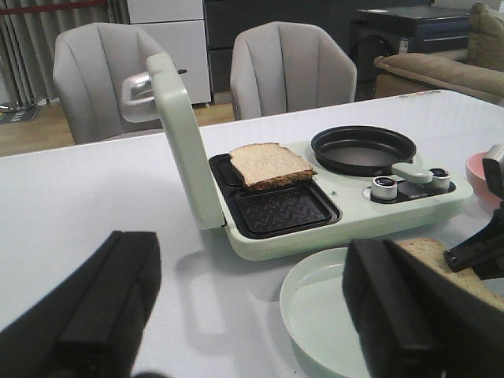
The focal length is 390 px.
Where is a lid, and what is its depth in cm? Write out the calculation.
Position in the image: (174, 106)
Edge pixels: (170, 146), (200, 136)
Apparent span = √((200 - 170)² + (146 - 136)²) = 32 px
Physical span ≈ 3.0 cm
Distance from the camera = focal length · physical span / apparent span = 390 · 3.0 / 32 = 36.6 cm
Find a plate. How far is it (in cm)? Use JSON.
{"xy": [316, 316], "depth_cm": 41.8}
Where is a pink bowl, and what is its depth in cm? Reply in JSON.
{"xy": [475, 172], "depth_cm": 57.2}
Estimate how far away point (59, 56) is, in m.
1.491
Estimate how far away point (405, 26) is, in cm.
201.7
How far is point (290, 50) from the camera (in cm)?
145.7
